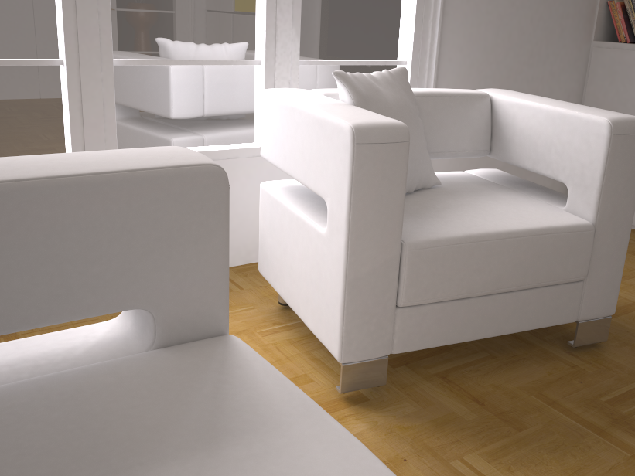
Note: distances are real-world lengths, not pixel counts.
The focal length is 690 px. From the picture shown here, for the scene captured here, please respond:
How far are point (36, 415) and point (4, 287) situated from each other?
0.69ft

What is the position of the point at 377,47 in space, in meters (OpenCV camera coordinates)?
(0.28, -0.90, 3.21)

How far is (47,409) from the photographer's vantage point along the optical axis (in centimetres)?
107

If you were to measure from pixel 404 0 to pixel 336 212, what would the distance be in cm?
169

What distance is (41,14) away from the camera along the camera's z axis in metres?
2.41

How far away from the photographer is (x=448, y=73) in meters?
3.43

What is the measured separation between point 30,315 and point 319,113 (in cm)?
110

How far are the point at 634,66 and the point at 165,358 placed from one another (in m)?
3.42

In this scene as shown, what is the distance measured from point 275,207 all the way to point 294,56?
0.85 m

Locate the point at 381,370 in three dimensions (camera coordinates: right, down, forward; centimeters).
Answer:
(20, 40, 209)

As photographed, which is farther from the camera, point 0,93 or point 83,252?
point 0,93

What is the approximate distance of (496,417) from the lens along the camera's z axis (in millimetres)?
2016

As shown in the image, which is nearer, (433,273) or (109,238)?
(109,238)

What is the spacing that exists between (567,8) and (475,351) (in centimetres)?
231

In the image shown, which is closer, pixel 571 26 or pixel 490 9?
pixel 490 9

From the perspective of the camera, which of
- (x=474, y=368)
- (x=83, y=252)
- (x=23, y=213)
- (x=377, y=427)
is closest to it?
(x=23, y=213)

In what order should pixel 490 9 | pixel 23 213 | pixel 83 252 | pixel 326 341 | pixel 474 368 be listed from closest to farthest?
pixel 23 213 < pixel 83 252 < pixel 326 341 < pixel 474 368 < pixel 490 9

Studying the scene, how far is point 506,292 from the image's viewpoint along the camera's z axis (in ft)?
7.20

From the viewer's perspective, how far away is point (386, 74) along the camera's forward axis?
2.42m

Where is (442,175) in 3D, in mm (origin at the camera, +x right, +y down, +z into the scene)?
(511, -257, 2776)

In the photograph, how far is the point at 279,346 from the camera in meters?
2.38

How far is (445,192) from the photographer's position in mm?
2494

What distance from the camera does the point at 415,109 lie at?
2468 millimetres
